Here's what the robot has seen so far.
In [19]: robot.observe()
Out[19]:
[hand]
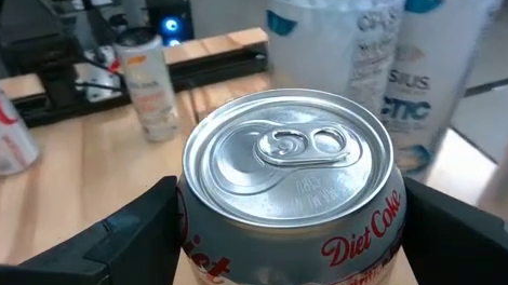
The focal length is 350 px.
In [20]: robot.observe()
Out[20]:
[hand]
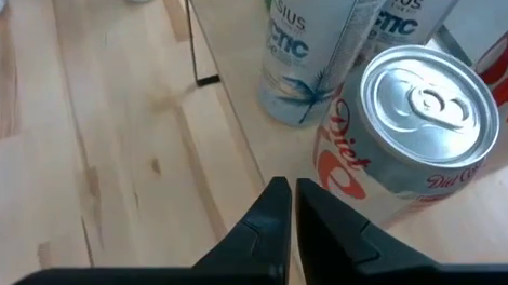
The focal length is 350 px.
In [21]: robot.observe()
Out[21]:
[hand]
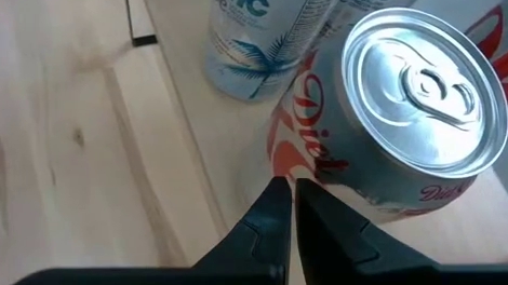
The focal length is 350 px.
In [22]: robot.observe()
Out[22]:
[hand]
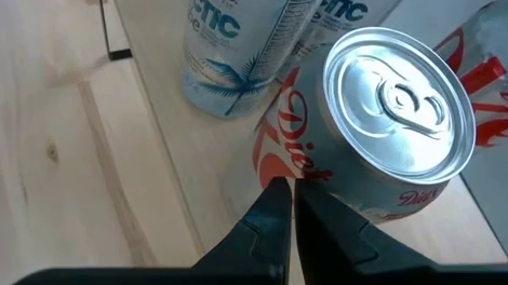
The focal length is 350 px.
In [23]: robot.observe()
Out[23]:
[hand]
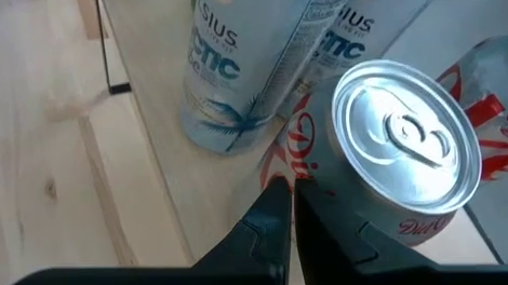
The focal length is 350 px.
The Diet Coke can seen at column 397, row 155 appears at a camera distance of 10.7 centimetres.
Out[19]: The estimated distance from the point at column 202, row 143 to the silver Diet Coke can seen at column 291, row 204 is 3.1 centimetres.
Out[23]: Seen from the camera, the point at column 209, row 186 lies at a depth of 21.2 centimetres.
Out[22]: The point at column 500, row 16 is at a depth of 15.0 centimetres.
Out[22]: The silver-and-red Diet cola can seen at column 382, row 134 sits 10.2 centimetres from the camera.
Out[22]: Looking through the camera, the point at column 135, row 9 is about 23.7 centimetres away.
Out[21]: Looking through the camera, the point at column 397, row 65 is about 10.2 centimetres away.
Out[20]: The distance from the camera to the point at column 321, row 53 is 18.2 centimetres.
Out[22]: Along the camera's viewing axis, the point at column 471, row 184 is 153.4 centimetres out.
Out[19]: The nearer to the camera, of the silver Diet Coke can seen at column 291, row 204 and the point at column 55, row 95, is the silver Diet Coke can seen at column 291, row 204.
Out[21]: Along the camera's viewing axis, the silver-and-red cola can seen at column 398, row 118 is 9.6 centimetres out.
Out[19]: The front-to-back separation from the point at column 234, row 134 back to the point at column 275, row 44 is 4.7 centimetres.
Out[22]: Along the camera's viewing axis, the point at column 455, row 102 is 11.5 centimetres out.
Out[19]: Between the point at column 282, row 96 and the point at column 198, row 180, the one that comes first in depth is the point at column 198, row 180.
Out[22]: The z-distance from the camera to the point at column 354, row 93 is 10.6 centimetres.
